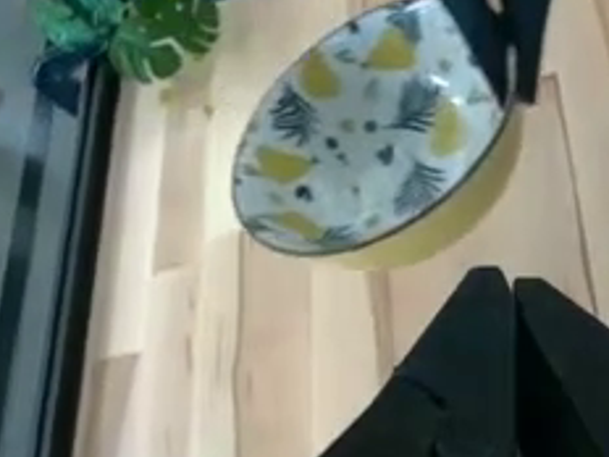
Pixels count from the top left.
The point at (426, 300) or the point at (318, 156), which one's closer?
point at (318, 156)
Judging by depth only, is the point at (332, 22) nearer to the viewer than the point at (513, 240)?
no
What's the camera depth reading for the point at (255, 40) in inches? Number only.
25.7
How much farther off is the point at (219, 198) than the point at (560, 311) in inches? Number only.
20.6
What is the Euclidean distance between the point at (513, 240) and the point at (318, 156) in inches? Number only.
6.6
